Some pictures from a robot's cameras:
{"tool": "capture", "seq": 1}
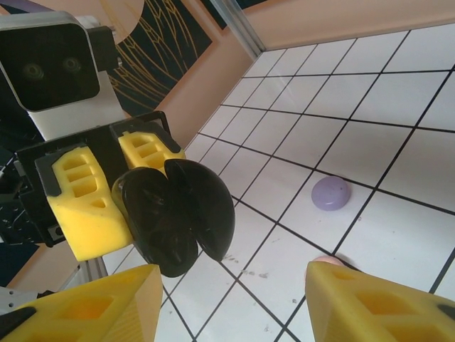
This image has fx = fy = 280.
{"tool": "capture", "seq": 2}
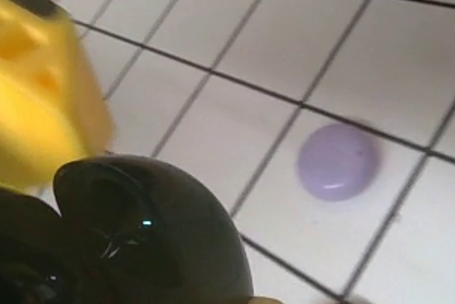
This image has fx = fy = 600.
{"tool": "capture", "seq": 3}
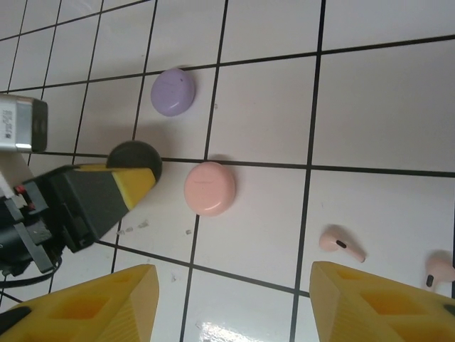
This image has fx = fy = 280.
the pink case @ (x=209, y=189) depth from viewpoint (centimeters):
25
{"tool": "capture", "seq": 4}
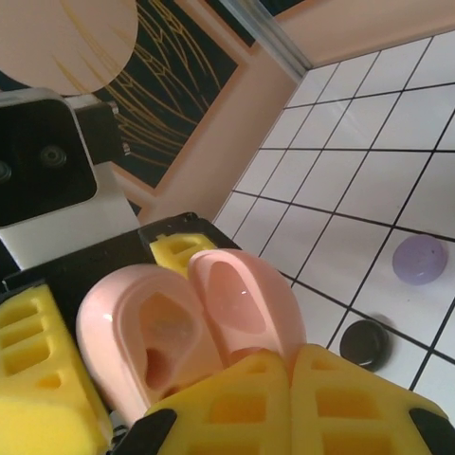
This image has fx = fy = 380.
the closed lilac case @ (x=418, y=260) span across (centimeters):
5
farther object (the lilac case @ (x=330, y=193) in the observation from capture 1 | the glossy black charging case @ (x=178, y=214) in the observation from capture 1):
lilac case
